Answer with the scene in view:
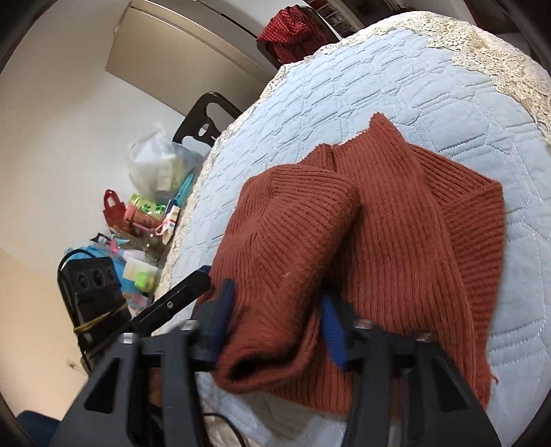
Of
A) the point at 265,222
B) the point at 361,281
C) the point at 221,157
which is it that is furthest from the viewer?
the point at 221,157

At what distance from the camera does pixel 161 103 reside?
3.499ft

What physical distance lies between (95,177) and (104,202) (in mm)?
164

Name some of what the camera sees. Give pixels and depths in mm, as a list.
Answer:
- sweater (396, 224): 98 mm

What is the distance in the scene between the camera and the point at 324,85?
0.910 ft

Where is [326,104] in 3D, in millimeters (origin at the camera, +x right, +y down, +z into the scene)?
(70, -170, 243)

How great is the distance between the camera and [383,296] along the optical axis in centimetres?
9.2

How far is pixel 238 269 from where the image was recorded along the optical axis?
5.16 inches

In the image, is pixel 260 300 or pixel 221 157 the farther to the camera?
pixel 221 157

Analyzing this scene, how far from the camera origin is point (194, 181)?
0.746 meters

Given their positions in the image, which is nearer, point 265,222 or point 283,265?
point 283,265

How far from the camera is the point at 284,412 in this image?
10.5 cm

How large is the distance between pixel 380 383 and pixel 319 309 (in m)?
0.056

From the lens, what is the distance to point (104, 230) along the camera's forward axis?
2.436 ft

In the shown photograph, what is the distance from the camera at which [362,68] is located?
21.6 centimetres

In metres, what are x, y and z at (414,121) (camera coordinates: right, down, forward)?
(0.115, -0.091, 0.129)

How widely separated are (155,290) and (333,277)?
61.2 centimetres

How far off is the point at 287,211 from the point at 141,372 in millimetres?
109
